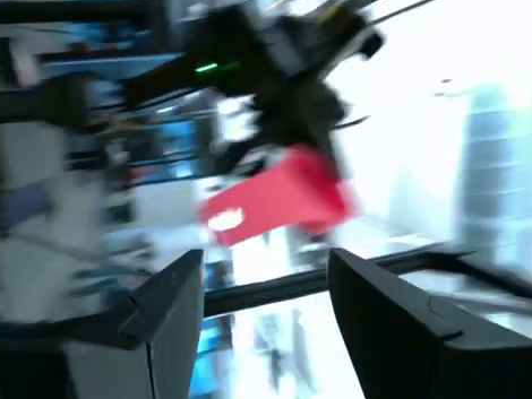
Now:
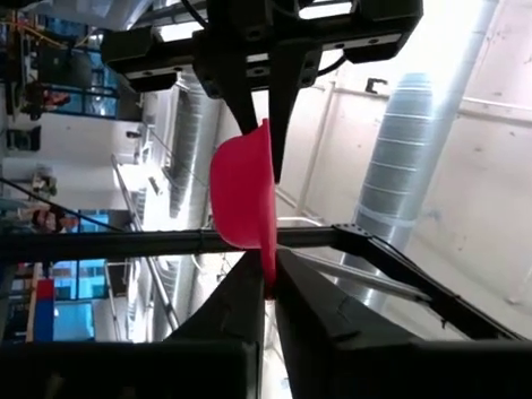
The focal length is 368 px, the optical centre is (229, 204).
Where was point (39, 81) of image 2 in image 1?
[125, 162]
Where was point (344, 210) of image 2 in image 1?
[443, 224]
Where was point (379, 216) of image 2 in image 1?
[486, 222]
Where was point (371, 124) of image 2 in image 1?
[451, 126]
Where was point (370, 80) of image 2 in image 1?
[438, 82]
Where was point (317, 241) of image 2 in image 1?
[406, 270]
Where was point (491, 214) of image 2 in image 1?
out of view
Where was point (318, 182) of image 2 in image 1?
[407, 198]
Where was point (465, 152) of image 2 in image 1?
out of view
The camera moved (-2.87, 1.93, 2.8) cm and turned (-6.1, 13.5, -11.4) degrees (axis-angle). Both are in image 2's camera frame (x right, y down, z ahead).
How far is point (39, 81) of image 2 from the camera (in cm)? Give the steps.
In image 1: (125, 162)
Lens distortion: small
Corrected for the turn = (125, 162) rotated by (6.1, -13.5, 11.4) degrees = (36, 84)
Parallax in x = 36 - 39 = -3 px, too small to triangulate
Depth ≈ 318.5 cm
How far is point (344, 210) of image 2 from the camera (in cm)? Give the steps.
In image 1: (443, 224)
Lens distortion: small
Corrected for the turn = (443, 224) rotated by (6.1, -13.5, 11.4) degrees = (336, 214)
Parallax in x = 336 - 344 = -8 px, too small to triangulate
Depth ≈ 209.3 cm
